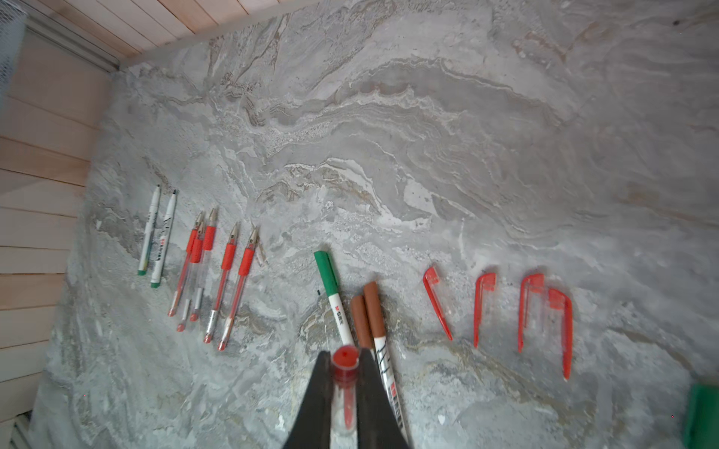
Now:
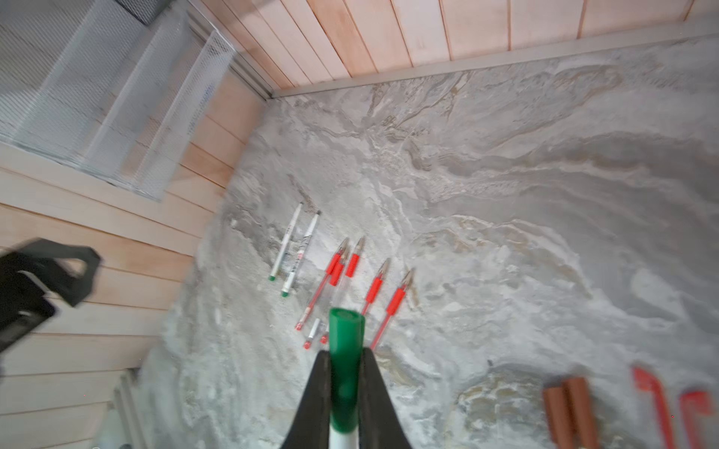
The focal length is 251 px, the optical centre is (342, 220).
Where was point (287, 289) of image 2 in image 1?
[155, 279]
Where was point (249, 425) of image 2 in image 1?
[143, 421]
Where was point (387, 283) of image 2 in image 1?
[239, 246]
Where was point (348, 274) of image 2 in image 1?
[208, 247]
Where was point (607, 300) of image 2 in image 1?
[390, 213]
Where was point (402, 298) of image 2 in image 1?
[253, 257]
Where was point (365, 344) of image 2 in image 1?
[227, 309]
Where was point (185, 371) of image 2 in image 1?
[77, 395]
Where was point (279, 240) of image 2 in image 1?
[143, 231]
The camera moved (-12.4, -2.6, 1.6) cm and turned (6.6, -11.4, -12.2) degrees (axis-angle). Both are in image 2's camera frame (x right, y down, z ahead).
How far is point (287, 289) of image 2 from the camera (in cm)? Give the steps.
In image 1: (155, 279)
Lens distortion: small
Corrected for the turn = (155, 279) rotated by (-6.6, 11.4, 12.2) degrees = (210, 269)
Shift in x = 210 - 287 = -77 px
Pixels from centre = 210 - 342 = -132 px
Depth = (focal length × move right - pixels from centre × move ahead) / shift = (251 × (-12.4) - (-132) × 1.6) / (-77) = (-3112.4 - (-211.2)) / (-77) = -2901.2 / (-77) = 37.7 cm
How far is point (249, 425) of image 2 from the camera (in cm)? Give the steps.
In image 1: (143, 421)
Lens distortion: small, but non-square pixels can throw off triangulation
Estimated depth ≈ 34.5 cm
